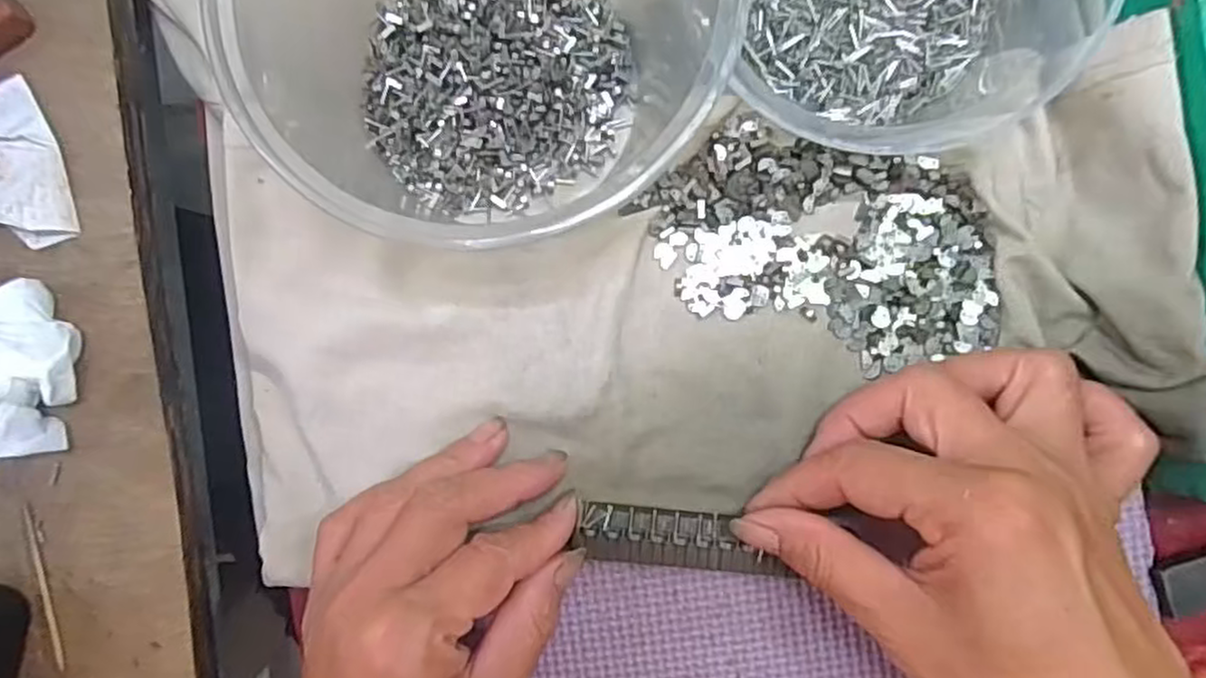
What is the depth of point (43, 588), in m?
0.245
